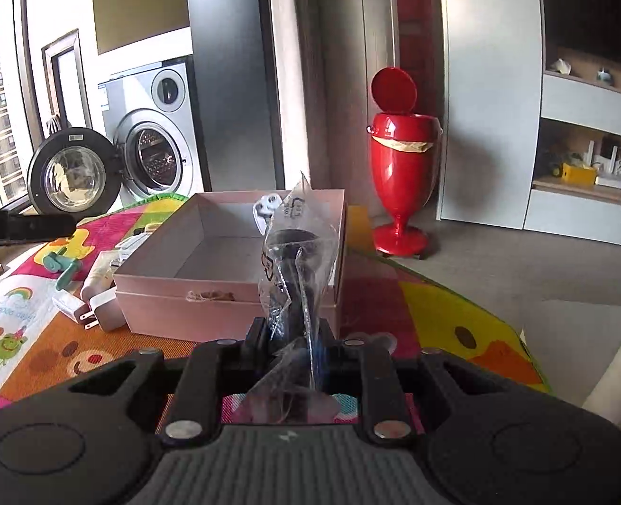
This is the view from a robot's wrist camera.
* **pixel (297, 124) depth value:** 1.211 meters.
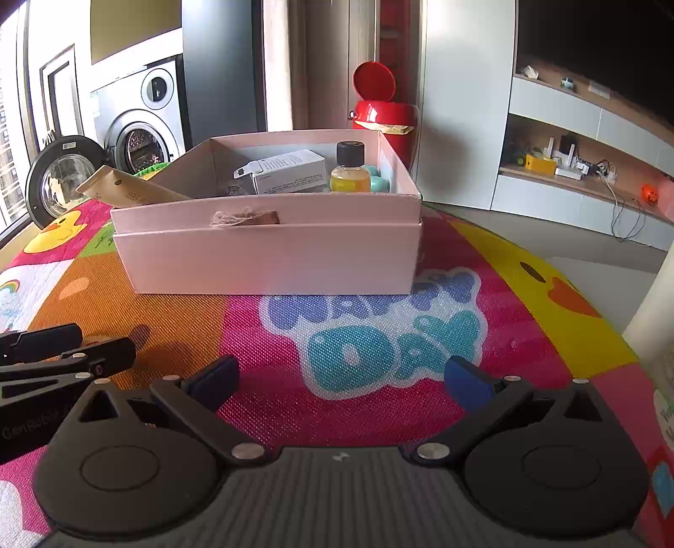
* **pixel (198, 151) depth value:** 0.286 meters.
